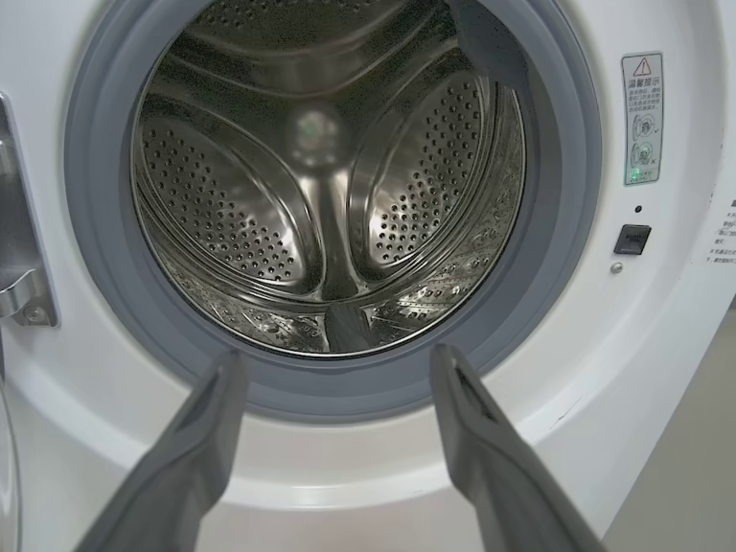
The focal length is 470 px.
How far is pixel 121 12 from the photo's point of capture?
0.671ft

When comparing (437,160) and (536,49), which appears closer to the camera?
(536,49)

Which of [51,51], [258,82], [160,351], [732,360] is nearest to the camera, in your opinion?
[51,51]

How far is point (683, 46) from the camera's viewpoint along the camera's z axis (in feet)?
0.846

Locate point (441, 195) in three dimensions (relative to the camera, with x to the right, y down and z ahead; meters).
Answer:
(0.083, -0.090, 0.537)

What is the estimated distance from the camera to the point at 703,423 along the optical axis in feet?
2.672

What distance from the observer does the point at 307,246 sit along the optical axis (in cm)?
58.8

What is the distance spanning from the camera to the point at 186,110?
0.489m

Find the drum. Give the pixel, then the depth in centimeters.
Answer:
[324,166], 54.8 centimeters

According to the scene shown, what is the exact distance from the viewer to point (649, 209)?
30.8cm

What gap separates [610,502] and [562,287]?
248mm

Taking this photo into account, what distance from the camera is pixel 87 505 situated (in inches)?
13.07

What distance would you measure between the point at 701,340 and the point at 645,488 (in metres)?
0.433

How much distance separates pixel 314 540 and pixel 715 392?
34.11 inches

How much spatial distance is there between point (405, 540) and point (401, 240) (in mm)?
314

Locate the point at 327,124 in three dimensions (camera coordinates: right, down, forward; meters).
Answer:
(-0.045, -0.168, 0.522)

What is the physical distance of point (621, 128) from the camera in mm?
278

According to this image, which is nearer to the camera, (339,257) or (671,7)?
(671,7)
